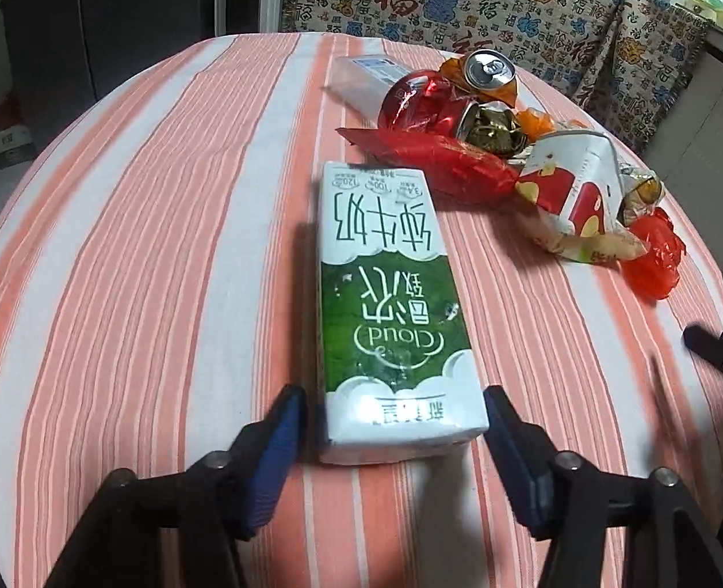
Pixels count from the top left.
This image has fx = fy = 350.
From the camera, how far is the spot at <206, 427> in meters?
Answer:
Roughly 0.116 meters from the viewpoint.
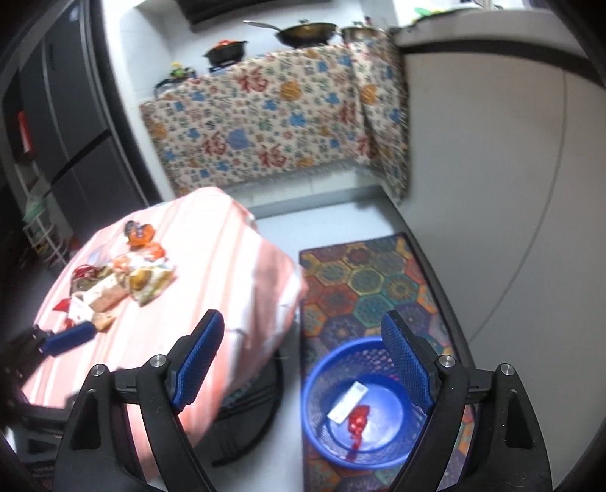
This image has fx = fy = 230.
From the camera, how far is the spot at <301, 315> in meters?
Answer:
Roughly 0.772 meters from the viewpoint.
